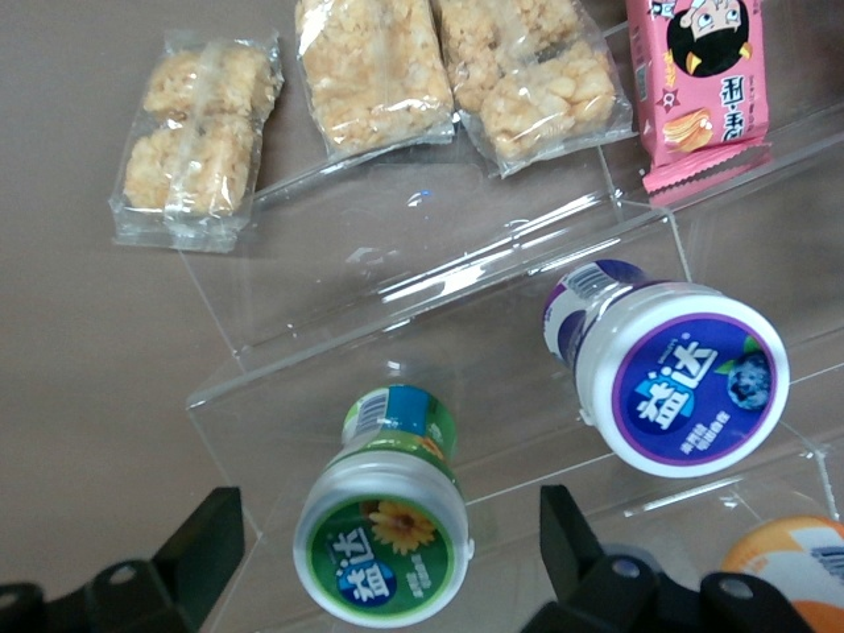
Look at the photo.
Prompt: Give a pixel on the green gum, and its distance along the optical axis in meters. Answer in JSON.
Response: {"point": [384, 538], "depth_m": 0.153}

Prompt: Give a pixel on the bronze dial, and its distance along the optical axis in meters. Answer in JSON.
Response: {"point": null, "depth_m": null}

